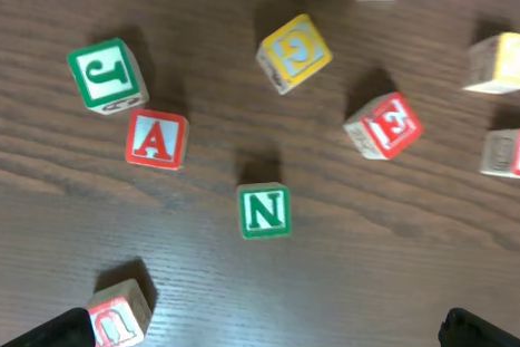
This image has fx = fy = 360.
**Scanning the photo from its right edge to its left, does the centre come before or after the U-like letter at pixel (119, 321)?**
before

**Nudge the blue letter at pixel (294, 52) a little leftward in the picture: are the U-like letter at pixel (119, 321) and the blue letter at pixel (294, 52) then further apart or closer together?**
closer together

